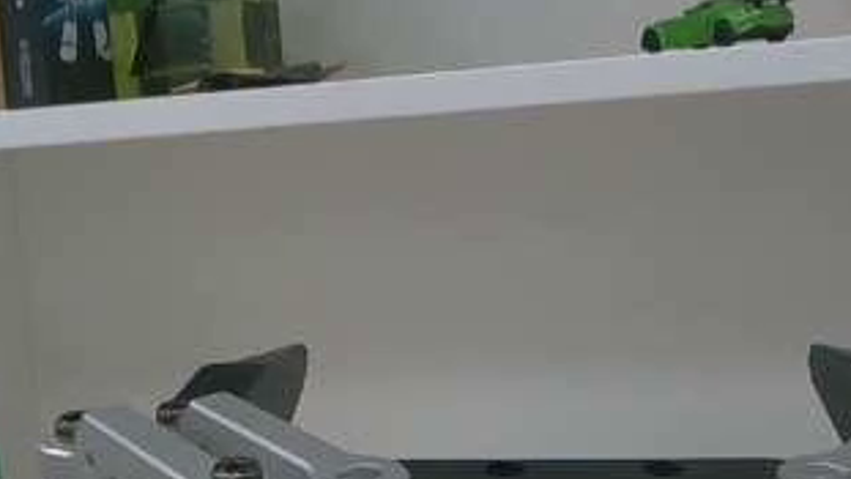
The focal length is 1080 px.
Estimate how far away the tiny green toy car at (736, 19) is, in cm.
53.3
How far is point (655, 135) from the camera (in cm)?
69.7
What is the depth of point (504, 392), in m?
0.727
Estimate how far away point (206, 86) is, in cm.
57.7
